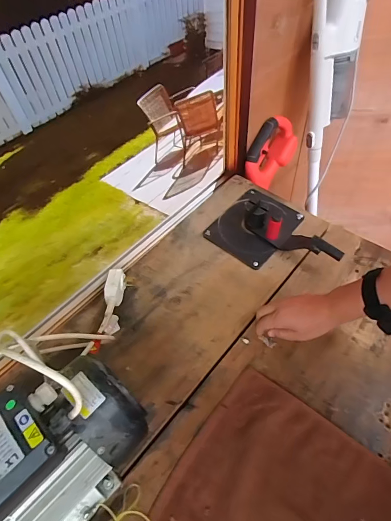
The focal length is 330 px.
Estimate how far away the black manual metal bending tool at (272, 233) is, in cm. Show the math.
Edges: (241, 196), (339, 261)
True size across the line of sight ≈ 25.7 cm
Size in pixels = √((339 − 241)² + (261 − 196)²) = 118 px
Distance from the camera = focal length × true size / size in pixels = 330 × 25.7 / 118 = 71.9 cm
